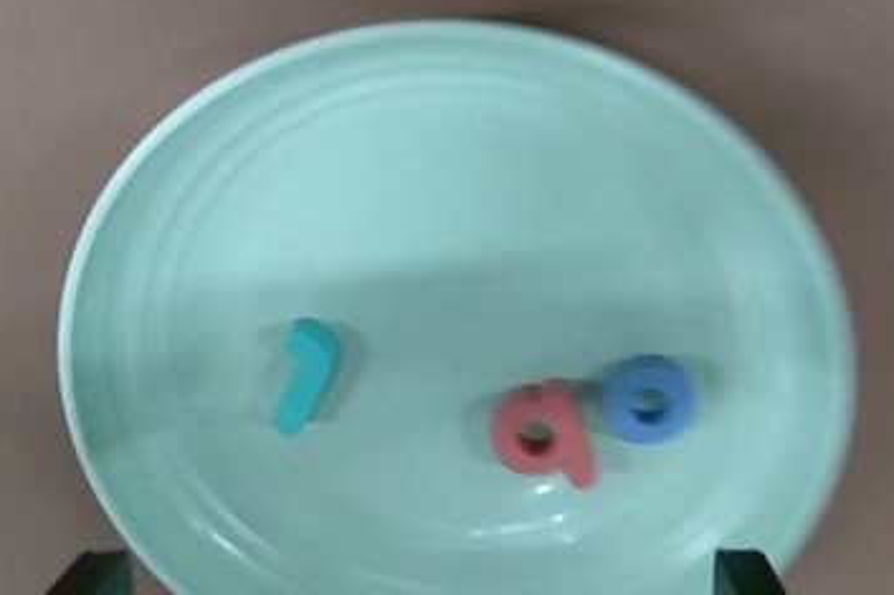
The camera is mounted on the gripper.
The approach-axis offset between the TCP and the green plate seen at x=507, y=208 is 92mm.
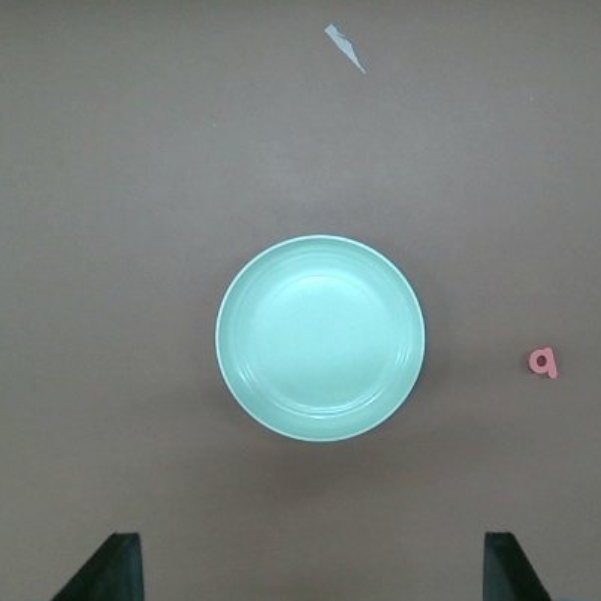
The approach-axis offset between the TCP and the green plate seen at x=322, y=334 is 408mm.
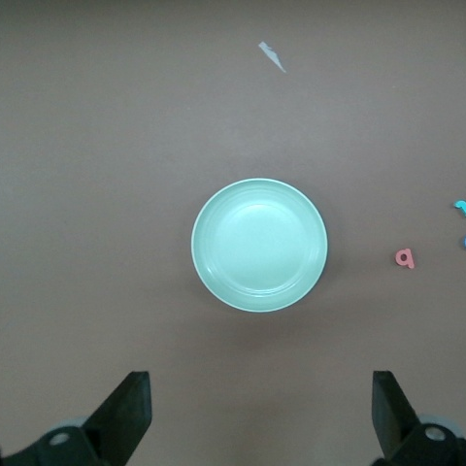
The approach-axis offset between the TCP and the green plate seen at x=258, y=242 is 408mm.
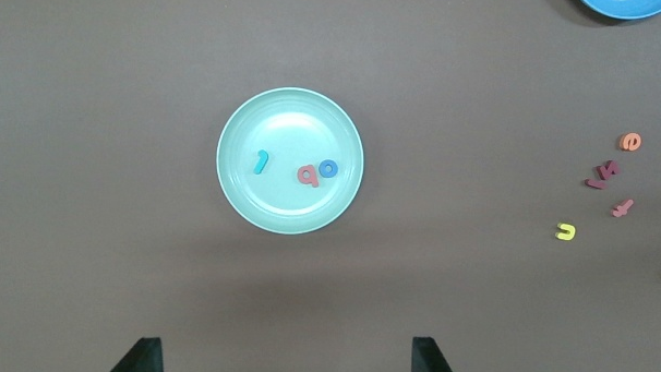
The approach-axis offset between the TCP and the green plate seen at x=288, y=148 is 432mm.
